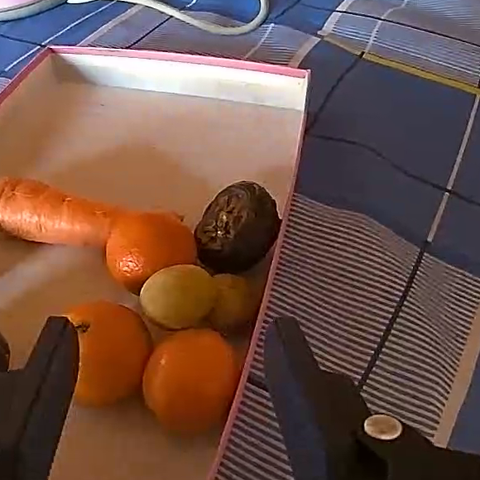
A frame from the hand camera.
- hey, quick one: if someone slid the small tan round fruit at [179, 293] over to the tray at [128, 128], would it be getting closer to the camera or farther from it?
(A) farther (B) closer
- (A) farther
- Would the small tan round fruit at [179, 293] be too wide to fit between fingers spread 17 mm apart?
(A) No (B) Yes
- (B) Yes
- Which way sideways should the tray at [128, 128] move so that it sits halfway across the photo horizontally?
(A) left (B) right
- (B) right
